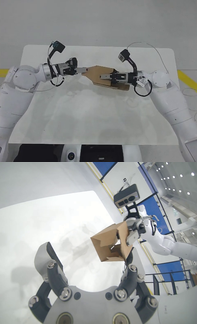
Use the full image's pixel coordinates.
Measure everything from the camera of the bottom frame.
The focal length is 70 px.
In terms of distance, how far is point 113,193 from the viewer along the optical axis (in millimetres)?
2601

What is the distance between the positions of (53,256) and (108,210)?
2272mm

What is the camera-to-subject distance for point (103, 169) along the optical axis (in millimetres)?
2283

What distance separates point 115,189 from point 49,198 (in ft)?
9.608

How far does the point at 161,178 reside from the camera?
3.285m

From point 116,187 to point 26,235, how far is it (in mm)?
3079

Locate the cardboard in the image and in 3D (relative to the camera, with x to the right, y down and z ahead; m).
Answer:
[107, 244], at (0.031, 0.001, 0.171)

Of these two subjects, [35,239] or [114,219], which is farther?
[114,219]

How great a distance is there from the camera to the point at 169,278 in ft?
9.667

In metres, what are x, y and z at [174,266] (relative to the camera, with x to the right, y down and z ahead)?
(3.337, 0.921, 2.803)

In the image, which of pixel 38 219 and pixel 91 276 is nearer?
pixel 38 219

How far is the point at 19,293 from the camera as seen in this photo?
154 millimetres

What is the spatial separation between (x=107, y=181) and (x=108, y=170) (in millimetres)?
306

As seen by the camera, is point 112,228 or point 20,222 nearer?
point 112,228

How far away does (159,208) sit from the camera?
86.26 inches

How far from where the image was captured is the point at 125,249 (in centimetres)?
17.3

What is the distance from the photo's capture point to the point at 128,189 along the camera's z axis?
0.626ft

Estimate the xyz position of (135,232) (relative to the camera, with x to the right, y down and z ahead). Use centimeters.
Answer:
(10.6, -3.2, 18.8)
